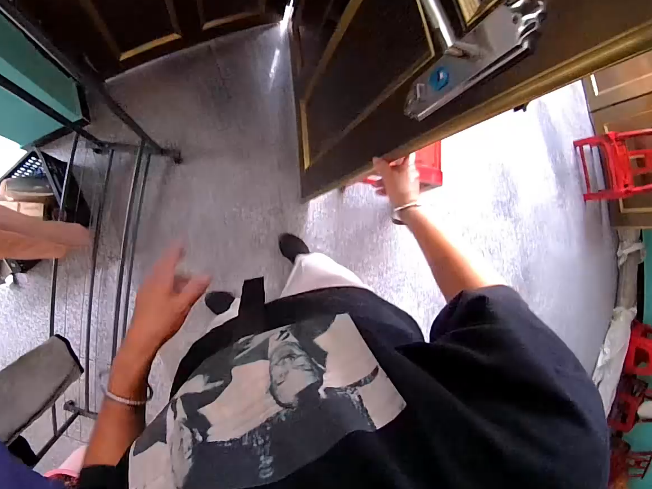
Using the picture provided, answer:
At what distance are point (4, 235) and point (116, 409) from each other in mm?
342

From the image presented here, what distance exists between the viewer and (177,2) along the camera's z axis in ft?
3.116

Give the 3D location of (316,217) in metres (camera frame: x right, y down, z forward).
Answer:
(-0.039, -0.108, 1.411)

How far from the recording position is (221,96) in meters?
1.265

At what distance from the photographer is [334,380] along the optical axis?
223 mm

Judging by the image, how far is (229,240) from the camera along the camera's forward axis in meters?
1.334

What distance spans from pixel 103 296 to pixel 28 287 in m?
0.407

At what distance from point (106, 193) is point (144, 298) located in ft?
3.490

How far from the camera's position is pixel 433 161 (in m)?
1.149

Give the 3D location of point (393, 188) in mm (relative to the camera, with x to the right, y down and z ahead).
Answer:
(109, -88, 540)

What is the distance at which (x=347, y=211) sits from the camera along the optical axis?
1.442m

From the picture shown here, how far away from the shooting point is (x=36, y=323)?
110.2 cm

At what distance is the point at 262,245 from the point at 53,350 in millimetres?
889

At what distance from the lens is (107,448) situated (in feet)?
0.902

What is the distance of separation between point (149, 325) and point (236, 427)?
0.567ft

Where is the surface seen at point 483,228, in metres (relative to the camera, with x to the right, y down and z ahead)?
(0.819, -0.083, 1.648)

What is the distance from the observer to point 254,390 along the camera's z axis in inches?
9.28

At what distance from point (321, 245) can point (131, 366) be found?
45.43 inches
